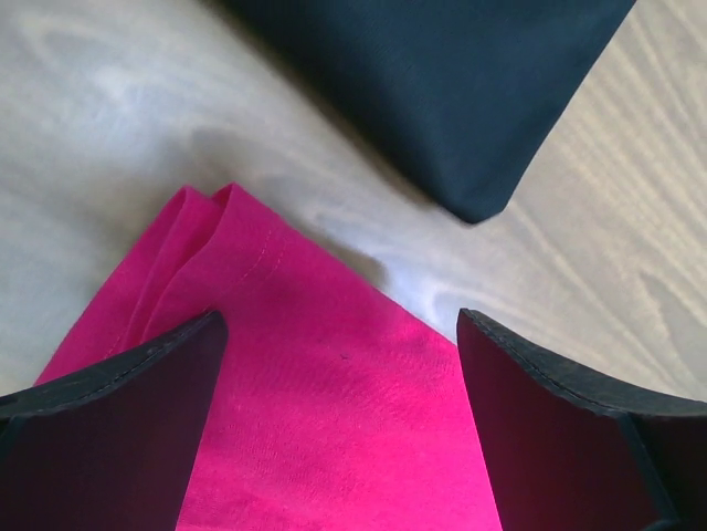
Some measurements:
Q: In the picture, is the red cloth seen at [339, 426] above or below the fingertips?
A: below
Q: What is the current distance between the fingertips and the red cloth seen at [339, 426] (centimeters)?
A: approx. 6.0 cm
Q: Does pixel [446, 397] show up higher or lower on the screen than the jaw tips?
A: lower
